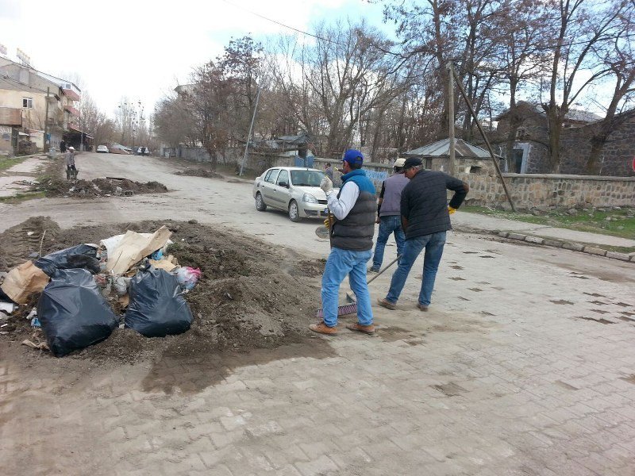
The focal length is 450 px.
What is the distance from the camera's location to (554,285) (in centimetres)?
741

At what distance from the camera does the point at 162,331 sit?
4.02 m

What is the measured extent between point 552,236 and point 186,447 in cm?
1213

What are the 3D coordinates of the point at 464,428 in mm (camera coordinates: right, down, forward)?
(990, 1278, 3041)

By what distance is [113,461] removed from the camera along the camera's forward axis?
2508mm

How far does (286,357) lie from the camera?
3994 mm

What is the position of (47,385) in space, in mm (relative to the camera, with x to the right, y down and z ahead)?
(-1967, 1077, 3291)

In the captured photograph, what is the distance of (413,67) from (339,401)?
25186 mm

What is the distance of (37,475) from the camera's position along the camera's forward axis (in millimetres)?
2383

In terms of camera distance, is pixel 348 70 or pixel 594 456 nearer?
pixel 594 456

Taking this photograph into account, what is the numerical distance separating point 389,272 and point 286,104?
27.6 m

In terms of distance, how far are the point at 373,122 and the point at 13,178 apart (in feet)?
69.2

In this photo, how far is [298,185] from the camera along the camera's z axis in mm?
13500

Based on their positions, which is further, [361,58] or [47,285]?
[361,58]

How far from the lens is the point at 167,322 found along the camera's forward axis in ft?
13.2

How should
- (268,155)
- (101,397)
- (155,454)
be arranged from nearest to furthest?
(155,454), (101,397), (268,155)

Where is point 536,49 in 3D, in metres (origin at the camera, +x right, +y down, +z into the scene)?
(11.20, -9.62, 23.08)

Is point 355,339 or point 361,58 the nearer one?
point 355,339

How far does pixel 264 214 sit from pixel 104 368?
35.6ft

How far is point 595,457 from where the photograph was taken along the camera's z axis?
280cm

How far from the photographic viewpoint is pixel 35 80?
67.4 m

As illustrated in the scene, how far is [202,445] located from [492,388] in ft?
7.62

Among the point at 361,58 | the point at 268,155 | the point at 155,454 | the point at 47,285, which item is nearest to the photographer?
the point at 155,454
